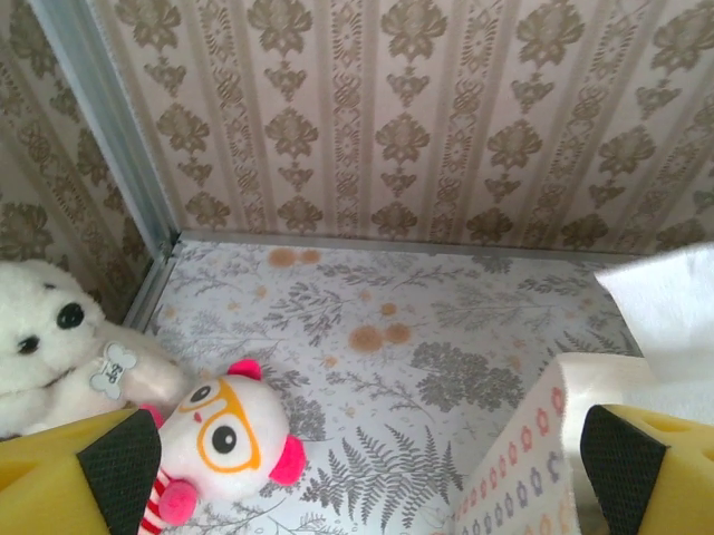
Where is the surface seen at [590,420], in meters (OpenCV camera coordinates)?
(0.048, 0.032, 0.091)

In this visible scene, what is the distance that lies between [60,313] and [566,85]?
1.806 feet

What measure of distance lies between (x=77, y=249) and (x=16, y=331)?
21.6 centimetres

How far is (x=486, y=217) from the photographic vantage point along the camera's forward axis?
638mm

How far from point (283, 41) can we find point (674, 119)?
0.464 meters

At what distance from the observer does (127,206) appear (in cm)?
60.8

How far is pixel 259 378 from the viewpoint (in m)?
0.453

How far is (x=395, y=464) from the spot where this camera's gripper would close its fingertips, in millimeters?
382

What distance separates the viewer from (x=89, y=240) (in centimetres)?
53.0

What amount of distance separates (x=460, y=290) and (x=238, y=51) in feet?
1.315

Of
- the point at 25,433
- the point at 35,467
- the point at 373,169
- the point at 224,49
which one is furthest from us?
the point at 373,169

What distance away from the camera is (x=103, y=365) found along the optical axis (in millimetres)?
386

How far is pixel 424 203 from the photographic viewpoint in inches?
24.65

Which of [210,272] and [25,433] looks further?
[210,272]

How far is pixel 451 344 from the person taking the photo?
1.748 feet

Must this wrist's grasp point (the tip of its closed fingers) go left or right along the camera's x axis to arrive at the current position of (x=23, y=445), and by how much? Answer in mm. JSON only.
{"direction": "left", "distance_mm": 60}

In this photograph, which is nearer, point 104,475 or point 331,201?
point 104,475

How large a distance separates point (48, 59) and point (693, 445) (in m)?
0.588

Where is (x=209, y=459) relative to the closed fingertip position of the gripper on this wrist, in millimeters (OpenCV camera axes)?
(-128, 125, 265)

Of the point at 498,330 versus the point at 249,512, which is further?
the point at 498,330

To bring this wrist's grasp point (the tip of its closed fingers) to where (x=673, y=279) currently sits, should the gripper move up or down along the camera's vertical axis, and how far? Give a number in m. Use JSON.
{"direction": "up", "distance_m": 0.031}

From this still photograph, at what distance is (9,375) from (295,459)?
0.234 m

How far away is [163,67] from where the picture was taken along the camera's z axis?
503mm

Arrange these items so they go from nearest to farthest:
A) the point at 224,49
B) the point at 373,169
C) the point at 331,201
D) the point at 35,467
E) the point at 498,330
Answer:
the point at 35,467, the point at 224,49, the point at 498,330, the point at 373,169, the point at 331,201

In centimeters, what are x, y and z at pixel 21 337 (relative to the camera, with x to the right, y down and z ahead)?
(-25.6, 5.2, 32.4)

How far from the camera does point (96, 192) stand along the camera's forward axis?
539mm

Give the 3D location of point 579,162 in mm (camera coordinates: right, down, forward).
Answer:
(284, -138, 560)
